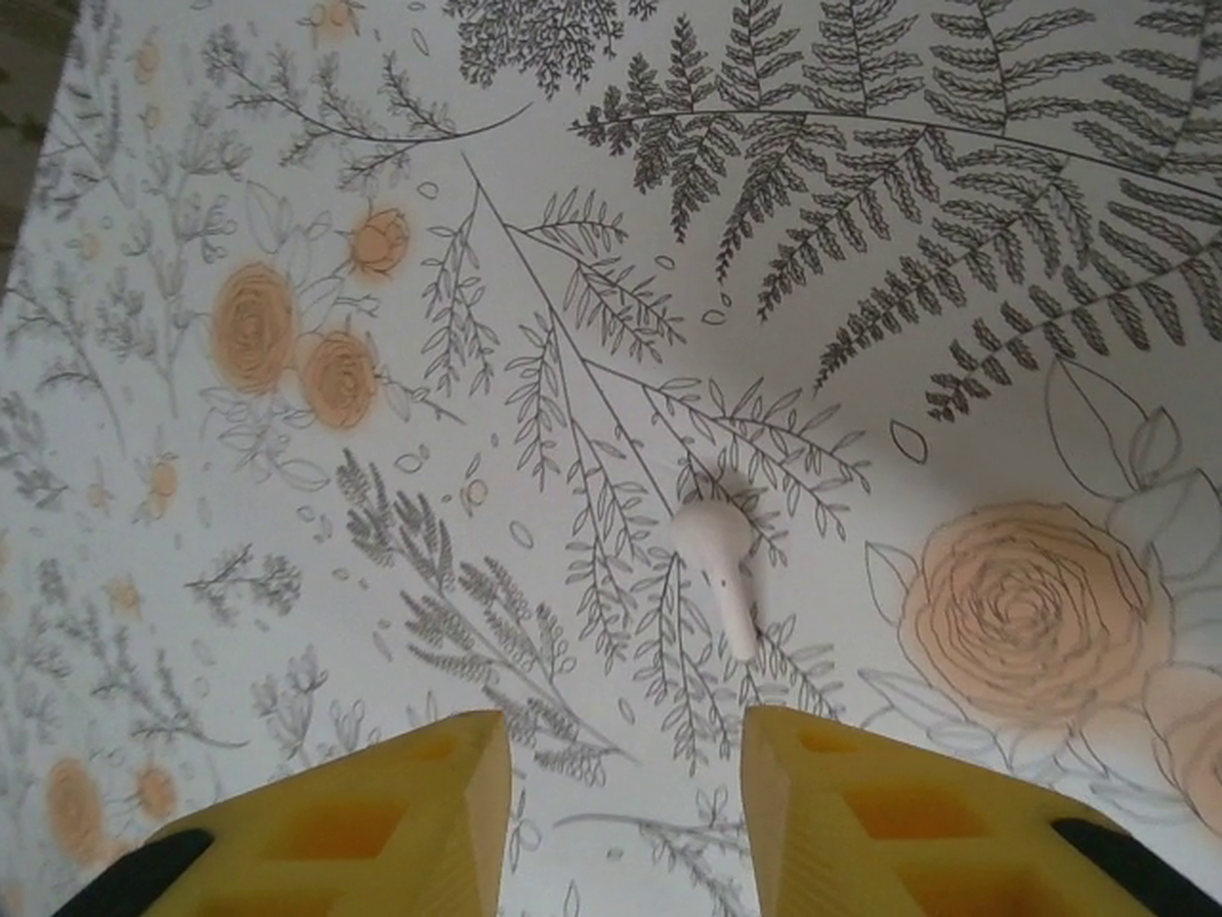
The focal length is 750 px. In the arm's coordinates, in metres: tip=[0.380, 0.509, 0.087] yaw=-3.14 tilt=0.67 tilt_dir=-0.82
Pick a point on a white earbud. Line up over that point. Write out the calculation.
White earbud: at (711, 530)
Where the gripper would land: (776, 641)
Error right in the image ≈ -0.011 m
Error up in the image ≈ 0.022 m
Image right, in the arm's axes = (cos(yaw), sin(yaw)) = (cos(-3.14), sin(-3.14)) = (-1.000, -0.002)
Image up, in the arm's axes = (-sin(yaw), cos(yaw)) = (0.002, -1.000)
Move = error right × image right + error up × image up = -0.011 × (-1.000, -0.002) + 0.022 × (0.002, -1.000) = (0.011, -0.022) m
Target = tip + move = (0.380, 0.509) + (0.011, -0.022) = (0.391, 0.487) m
Length of the move = √(0.011² + (-0.022)²) = 0.025 m
Lined up already (within 0.02 m)? 0.025 ≥ 0.02, so no
